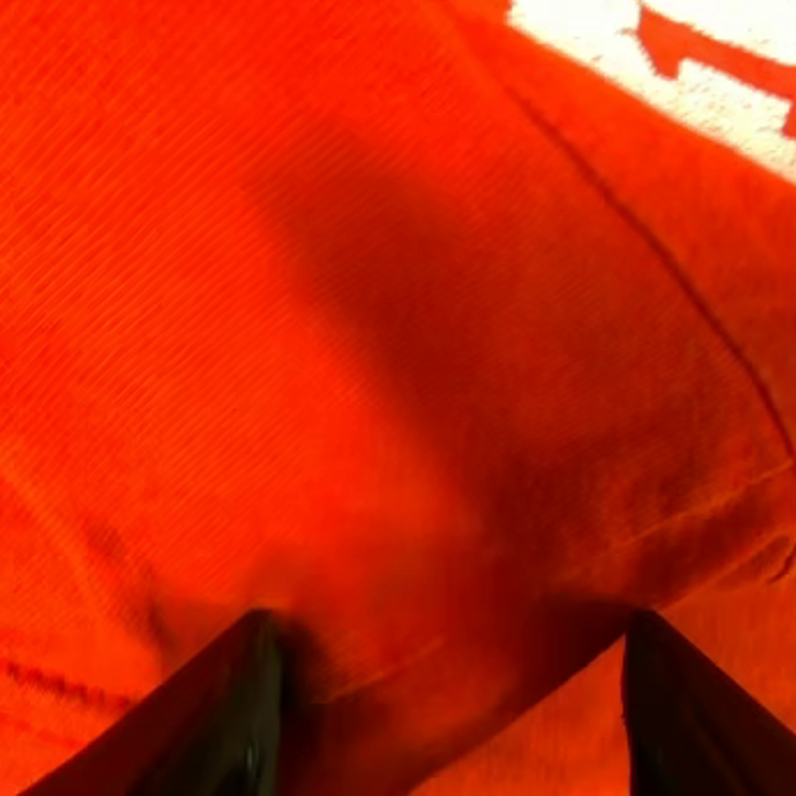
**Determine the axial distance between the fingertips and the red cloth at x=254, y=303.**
12 millimeters

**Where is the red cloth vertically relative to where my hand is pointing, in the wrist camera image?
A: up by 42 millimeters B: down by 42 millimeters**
A

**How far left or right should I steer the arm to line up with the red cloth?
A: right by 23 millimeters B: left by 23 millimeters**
B

